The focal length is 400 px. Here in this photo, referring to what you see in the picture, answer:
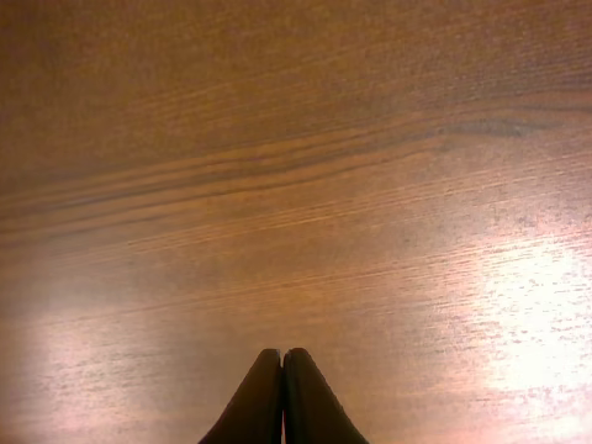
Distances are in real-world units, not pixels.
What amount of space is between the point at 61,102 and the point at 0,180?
0.255 ft

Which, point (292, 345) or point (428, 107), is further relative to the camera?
point (292, 345)

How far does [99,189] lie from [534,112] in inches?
11.23

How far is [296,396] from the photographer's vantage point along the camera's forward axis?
6.8cm

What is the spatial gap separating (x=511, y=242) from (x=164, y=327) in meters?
0.26

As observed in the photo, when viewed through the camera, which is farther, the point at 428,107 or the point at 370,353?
the point at 370,353

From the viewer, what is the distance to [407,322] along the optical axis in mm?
290

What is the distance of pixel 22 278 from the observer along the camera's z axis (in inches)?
11.90

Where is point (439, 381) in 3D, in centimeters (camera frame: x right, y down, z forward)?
(10.8, 12.0, 30.4)

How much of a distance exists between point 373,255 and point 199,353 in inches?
6.13

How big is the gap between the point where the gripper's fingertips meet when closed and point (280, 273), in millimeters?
190

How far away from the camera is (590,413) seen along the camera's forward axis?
0.994 feet

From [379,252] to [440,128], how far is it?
0.290 feet

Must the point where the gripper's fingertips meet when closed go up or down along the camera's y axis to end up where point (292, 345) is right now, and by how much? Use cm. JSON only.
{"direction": "down", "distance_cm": 5.9}

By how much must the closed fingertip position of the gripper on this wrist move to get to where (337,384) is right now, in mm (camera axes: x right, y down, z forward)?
(35, 91, 216)

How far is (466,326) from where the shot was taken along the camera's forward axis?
288 mm

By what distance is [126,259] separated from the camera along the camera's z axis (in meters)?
0.29

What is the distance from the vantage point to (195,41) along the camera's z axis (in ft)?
0.79

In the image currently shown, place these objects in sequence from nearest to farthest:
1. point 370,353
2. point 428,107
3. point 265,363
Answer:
point 265,363 → point 428,107 → point 370,353

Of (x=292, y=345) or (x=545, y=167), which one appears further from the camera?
(x=292, y=345)

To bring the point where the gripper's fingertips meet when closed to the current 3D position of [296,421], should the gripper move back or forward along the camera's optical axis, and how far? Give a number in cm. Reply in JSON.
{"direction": "back", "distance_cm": 3.4}

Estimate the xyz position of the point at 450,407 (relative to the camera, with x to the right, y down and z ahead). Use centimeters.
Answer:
(11.9, 14.3, 31.0)

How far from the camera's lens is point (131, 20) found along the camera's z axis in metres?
0.24

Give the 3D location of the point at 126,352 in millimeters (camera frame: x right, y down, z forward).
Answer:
(-137, 105, 317)

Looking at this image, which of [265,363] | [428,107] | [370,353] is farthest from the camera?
[370,353]

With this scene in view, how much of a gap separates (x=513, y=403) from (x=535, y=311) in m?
0.08

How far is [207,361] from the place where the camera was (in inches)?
12.35
